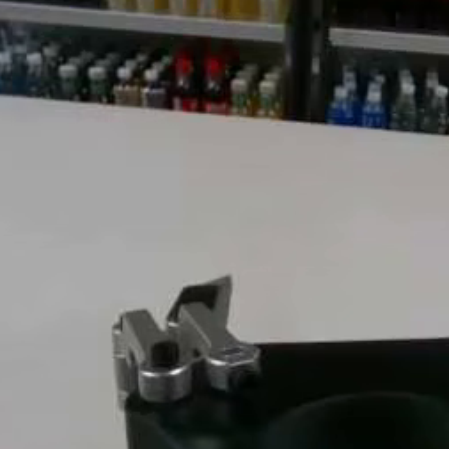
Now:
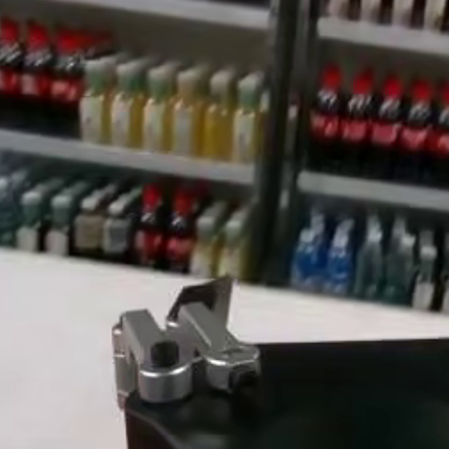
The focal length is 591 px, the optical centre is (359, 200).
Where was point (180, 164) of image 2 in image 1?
[208, 26]
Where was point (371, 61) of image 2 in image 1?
out of view
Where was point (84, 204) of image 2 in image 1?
[119, 75]
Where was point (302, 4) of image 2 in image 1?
out of view
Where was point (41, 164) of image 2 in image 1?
[71, 36]
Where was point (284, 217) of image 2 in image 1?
[318, 74]
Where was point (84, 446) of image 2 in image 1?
[179, 255]
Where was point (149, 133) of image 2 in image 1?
out of view
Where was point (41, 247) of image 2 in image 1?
hidden
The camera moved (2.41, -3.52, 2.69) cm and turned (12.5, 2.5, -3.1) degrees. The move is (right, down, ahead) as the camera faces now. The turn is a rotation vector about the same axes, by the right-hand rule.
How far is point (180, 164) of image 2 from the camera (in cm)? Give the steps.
In image 1: (208, 26)
Lens distortion: small
With the camera's turn undone = (208, 26) rotated by (-12.5, -2.5, 3.1) degrees = (193, 150)
Shift in y = 150 - 164 = -14 px
Pixels from centre = 150 - 200 = -50 px
Depth = (focal length * move down - pixels from centre * move ahead) / shift = (591 * (-3.52) - (-50) * 2.69) / (-14) = (-2080.32 - (-134.5)) / (-14) = -1945.82 / (-14) = 139.0 cm
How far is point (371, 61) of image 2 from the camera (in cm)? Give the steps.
In image 1: out of view, so can't triangulate
Depth by eye ~ 160.4 cm
